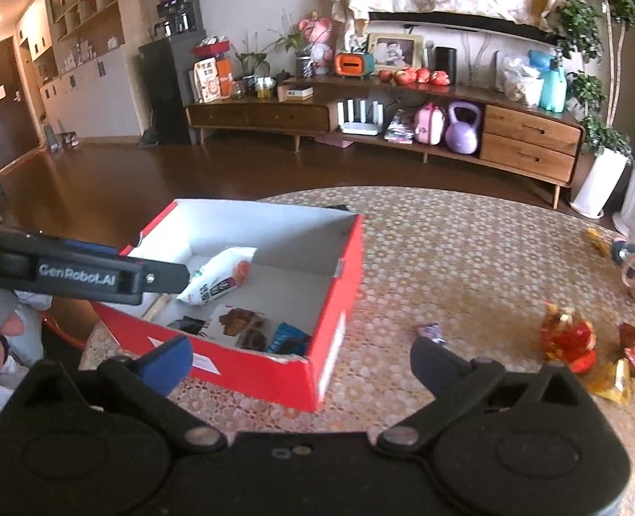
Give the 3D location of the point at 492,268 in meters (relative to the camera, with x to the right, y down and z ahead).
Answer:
(0.265, 0.016, 0.462)

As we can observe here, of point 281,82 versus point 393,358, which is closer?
point 393,358

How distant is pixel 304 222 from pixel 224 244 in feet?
0.464

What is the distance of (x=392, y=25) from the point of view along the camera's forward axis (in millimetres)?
1585

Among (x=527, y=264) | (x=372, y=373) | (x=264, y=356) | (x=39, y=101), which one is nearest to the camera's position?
(x=264, y=356)

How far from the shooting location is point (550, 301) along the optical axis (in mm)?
400

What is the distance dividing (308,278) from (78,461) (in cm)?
43.4

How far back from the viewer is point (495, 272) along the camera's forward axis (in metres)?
0.456

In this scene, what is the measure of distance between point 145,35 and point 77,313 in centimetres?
246.1

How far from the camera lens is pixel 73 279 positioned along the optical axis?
10.7 centimetres

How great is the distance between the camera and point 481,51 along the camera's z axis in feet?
4.751

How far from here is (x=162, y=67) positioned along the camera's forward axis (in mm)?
2044

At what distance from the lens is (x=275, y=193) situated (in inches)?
67.25

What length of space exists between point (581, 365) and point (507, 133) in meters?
1.443

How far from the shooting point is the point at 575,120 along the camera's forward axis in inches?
46.53

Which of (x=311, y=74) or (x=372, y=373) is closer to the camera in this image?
(x=372, y=373)

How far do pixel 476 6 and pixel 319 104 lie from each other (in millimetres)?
1057

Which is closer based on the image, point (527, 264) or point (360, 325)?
point (360, 325)

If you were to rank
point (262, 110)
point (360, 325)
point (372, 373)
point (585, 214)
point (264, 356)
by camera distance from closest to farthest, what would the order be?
point (264, 356) → point (372, 373) → point (360, 325) → point (585, 214) → point (262, 110)

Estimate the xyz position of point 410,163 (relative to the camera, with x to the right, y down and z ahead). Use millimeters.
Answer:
(540, -548, 1856)

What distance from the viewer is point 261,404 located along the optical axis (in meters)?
0.328

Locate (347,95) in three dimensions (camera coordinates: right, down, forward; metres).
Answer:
(0.183, -0.950, 1.804)

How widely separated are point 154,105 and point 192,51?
579 millimetres
